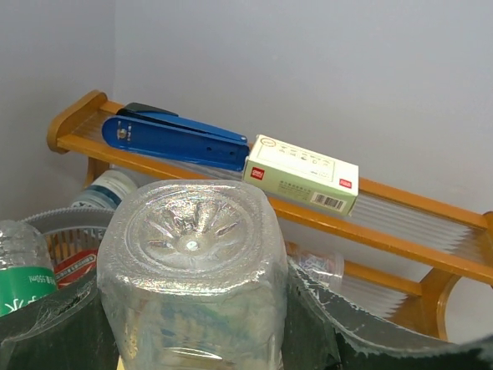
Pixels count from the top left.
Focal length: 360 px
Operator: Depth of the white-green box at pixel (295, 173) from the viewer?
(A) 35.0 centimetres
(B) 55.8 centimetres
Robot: A
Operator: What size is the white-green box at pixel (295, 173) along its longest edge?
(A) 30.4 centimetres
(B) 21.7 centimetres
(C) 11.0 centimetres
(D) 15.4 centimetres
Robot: C
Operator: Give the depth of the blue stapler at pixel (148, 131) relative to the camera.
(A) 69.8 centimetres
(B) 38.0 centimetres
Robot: B
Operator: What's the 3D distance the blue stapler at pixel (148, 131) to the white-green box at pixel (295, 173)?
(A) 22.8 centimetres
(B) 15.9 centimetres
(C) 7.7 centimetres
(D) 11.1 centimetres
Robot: B
